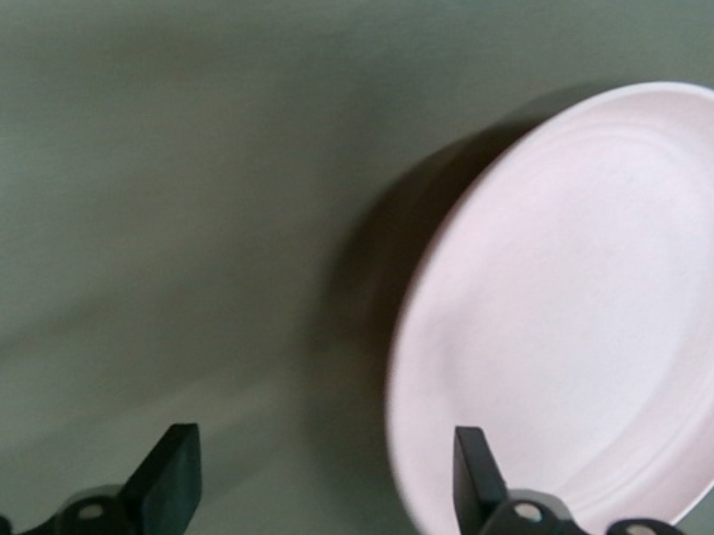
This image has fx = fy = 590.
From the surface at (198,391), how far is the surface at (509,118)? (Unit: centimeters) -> 14.1 cm.
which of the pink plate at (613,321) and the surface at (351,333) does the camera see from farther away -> The pink plate at (613,321).
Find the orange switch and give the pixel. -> I don't see the orange switch anywhere in the frame.
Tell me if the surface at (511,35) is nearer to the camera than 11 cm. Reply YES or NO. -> NO.
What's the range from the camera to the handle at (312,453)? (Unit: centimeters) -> I don't see a handle.
